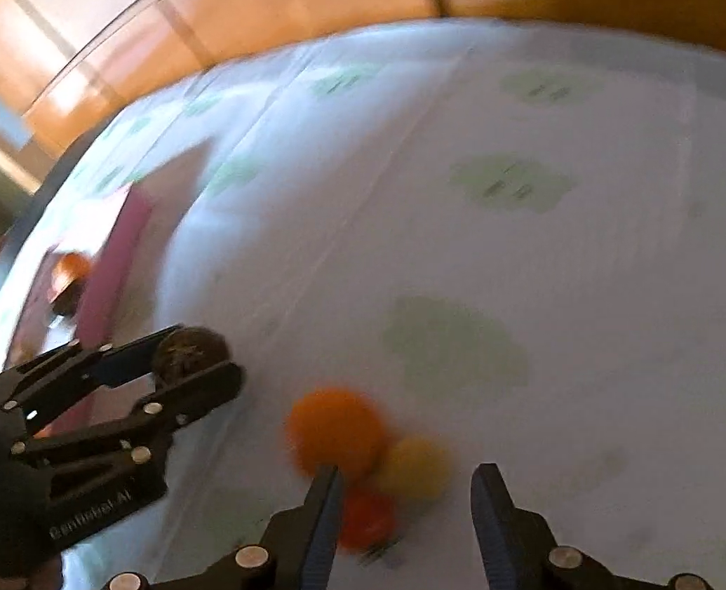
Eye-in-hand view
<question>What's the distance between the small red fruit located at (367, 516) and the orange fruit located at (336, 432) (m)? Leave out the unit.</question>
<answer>0.033</answer>
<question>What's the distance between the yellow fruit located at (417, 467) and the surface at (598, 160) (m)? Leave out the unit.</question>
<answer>0.182</answer>
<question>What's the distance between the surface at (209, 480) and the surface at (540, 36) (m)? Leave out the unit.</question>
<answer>0.375</answer>
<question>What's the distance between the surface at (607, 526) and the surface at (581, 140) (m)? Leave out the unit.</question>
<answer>0.198</answer>
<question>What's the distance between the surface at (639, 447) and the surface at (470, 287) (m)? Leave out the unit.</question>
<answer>0.102</answer>
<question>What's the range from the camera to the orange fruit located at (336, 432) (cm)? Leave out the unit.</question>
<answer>14.8</answer>
